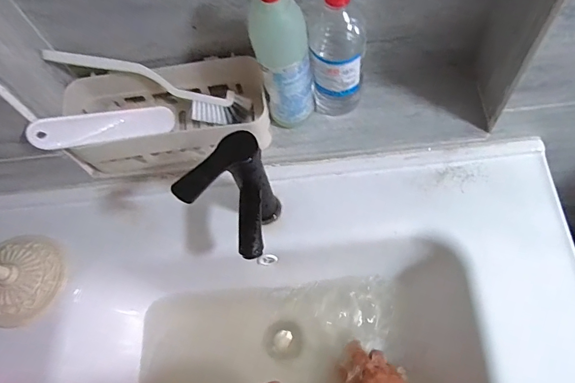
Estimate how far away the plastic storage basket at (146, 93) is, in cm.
52.7
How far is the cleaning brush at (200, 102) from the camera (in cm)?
52.3
